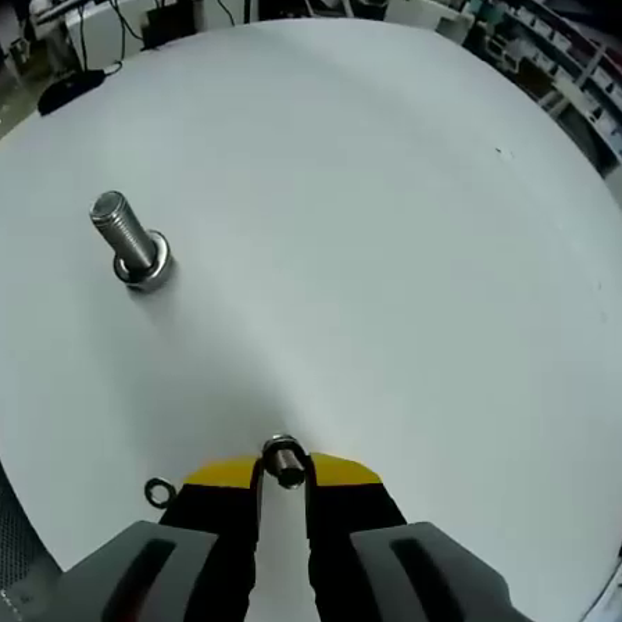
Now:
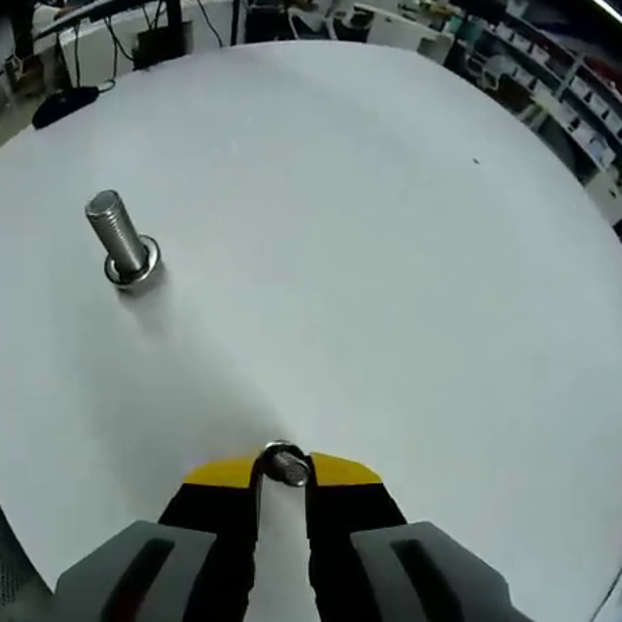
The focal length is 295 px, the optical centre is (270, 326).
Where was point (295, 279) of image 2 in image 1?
[307, 275]
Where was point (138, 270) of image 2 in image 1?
[148, 267]
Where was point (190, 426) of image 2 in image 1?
[202, 423]
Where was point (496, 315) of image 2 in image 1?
[509, 315]
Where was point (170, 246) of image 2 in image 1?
[180, 239]
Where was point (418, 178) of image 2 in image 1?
[436, 167]
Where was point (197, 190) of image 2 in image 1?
[208, 180]
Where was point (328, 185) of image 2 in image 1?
[343, 174]
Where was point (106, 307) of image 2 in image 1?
[116, 303]
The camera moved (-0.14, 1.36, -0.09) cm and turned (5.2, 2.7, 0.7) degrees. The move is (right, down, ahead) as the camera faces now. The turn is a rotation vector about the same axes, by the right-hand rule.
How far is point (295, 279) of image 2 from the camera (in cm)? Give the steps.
Same point in image 1: (307, 275)
Lens distortion: small
With the camera's turn undone = (307, 275) rotated by (-5.2, -2.7, -0.7) degrees = (292, 302)
Shift in y = 302 − 279 = 23 px
Pixels from centre = 302 − 326 = -24 px
Depth = (focal length × move down − pixels from centre × move ahead) ÷ shift = (295 × 1.36 − (-24) × (-0.09)) ÷ 23 = (401.2 − 2.16) ÷ 23 = 399.04 ÷ 23 = 17.3 cm
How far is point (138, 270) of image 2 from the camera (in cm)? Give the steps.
Same point in image 1: (148, 267)
Lens distortion: too large to triangulate
Depth ≈ 15.5 cm
